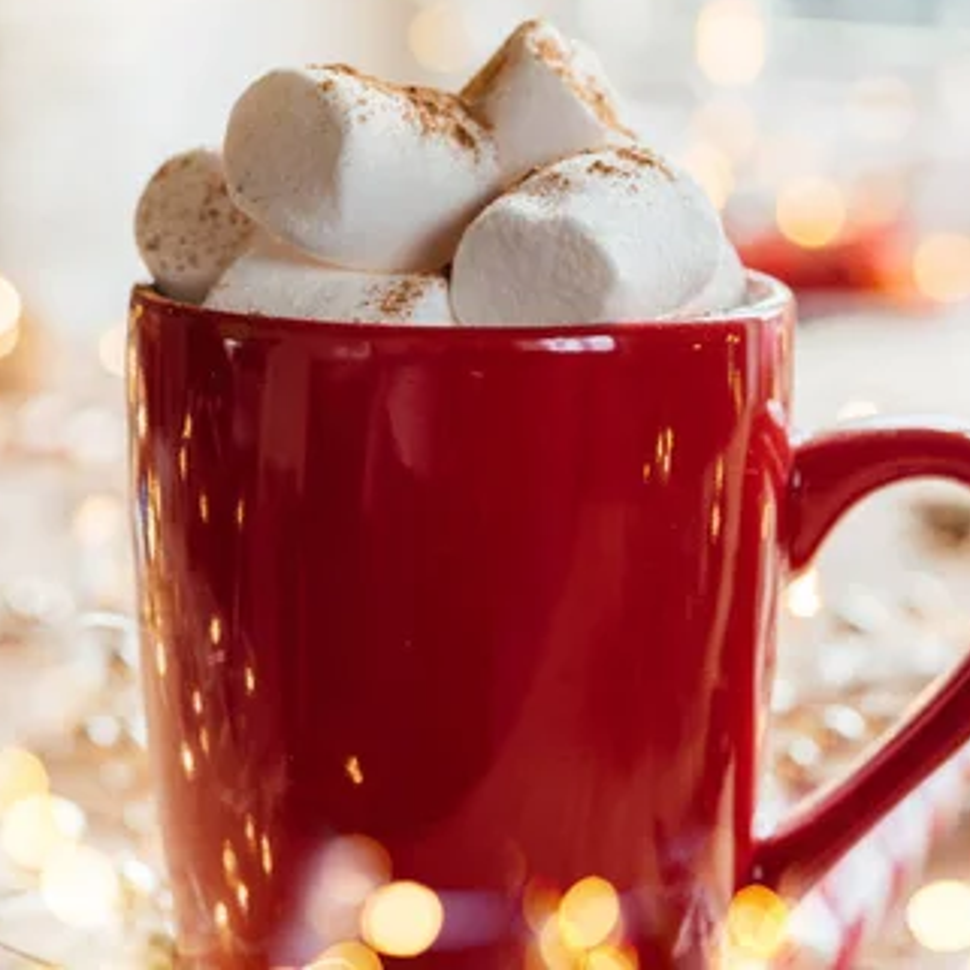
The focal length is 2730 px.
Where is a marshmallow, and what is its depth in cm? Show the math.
Location: (587, 246)
Edges: (451, 276), (714, 216)
Apparent size = √((714 - 451)² + (276 - 216)²) = 270 px
Physical size ≈ 3.2 cm
Distance = focal length × physical size / apparent size = 2730 × 3.2 / 270 = 32.4 cm
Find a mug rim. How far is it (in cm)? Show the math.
Location: (469, 336)
Edges: (131, 312), (790, 306)
Apparent size = √((790 - 131)² + (312 - 306)²) = 659 px
Physical size ≈ 8.2 cm
Distance = focal length × physical size / apparent size = 2730 × 8.2 / 659 = 34.0 cm
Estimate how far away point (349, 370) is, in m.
0.315
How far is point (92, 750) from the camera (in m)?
0.428
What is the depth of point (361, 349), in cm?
31.5
